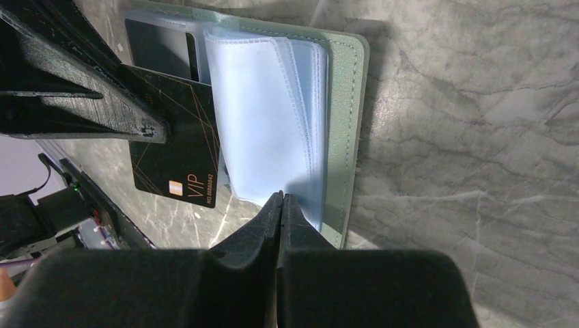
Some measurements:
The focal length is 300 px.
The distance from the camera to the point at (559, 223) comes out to 3 inches.
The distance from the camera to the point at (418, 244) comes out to 5 inches.
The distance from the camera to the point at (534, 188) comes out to 3 inches.
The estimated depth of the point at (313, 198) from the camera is 5 inches.
